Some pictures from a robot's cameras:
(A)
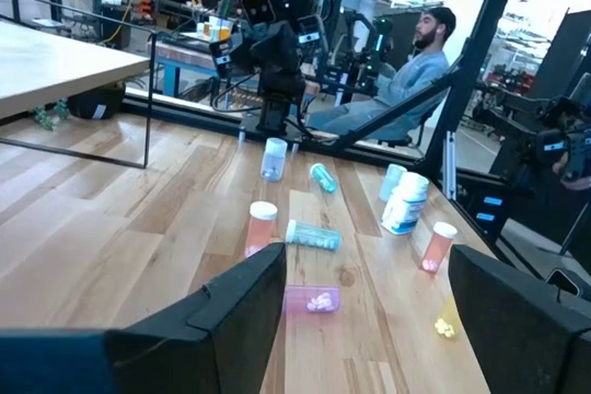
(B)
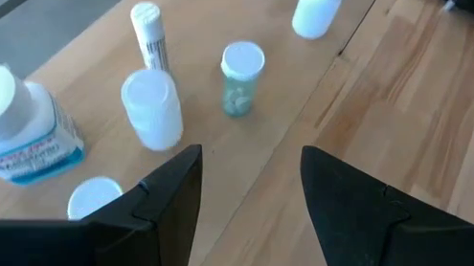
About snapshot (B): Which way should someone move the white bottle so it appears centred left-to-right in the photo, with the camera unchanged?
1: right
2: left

1

